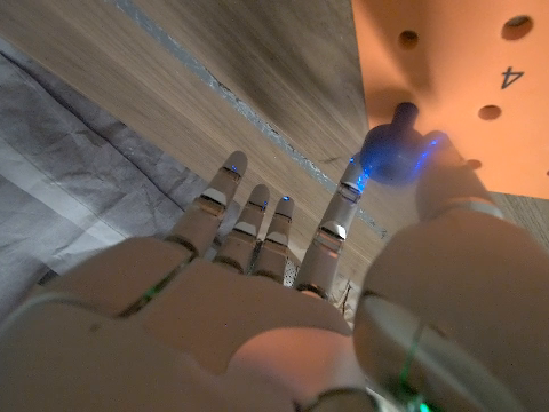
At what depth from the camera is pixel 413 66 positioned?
0.414ft

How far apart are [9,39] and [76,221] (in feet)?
0.72

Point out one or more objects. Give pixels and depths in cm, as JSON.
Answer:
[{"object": "blue peg", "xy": [395, 145], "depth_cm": 11.9}]

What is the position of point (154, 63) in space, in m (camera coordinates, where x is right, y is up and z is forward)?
(-0.108, 0.119, 0.243)

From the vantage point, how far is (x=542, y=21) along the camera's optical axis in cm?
9.1

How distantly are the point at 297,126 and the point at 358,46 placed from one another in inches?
3.66

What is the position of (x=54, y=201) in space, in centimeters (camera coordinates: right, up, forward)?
(-30.3, 0.4, 37.1)

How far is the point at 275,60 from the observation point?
0.17m

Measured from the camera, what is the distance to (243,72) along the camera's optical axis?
0.655ft

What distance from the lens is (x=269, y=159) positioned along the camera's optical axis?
0.972ft

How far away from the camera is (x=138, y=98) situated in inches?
12.50

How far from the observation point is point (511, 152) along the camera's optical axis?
5.47 inches

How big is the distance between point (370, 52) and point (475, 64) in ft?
0.15

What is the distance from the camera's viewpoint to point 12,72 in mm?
364

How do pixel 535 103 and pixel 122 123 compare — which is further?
pixel 122 123

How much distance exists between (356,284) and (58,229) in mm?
583

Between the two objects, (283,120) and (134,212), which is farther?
(134,212)
